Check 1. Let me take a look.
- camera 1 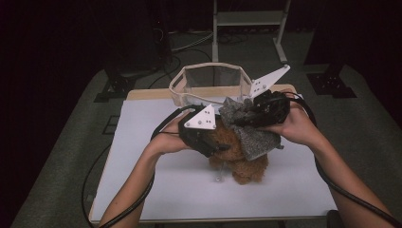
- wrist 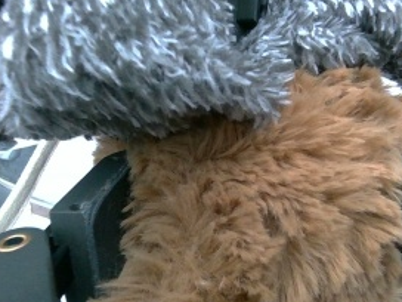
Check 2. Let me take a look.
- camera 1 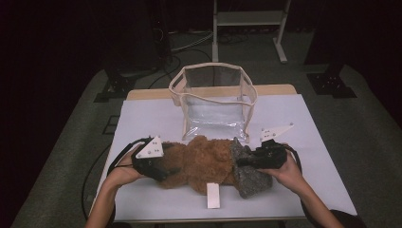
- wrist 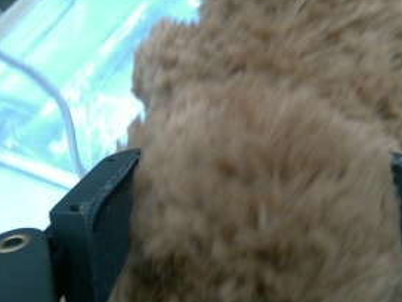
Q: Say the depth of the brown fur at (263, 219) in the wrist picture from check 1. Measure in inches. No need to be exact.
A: 3 inches, roughly.
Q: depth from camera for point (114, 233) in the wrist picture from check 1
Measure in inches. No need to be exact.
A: About 3 inches.
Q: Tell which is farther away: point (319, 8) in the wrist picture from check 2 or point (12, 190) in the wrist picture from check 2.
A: Point (12, 190) in the wrist picture from check 2 lies farther out.
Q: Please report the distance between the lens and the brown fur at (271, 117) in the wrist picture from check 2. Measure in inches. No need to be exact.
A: Its depth is about 3 inches.
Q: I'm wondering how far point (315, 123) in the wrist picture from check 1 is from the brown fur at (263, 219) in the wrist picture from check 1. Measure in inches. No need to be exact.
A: I get 1 inch.
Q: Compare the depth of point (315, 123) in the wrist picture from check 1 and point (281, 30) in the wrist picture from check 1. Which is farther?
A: Point (281, 30) in the wrist picture from check 1, it's more distant.
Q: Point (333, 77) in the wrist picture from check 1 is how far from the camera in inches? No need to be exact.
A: 3 inches from the camera.
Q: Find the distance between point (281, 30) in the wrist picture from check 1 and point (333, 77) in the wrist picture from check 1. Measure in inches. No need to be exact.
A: Somewhere around 1 inch.
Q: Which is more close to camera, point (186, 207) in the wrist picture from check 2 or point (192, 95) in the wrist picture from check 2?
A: Closer: point (186, 207) in the wrist picture from check 2
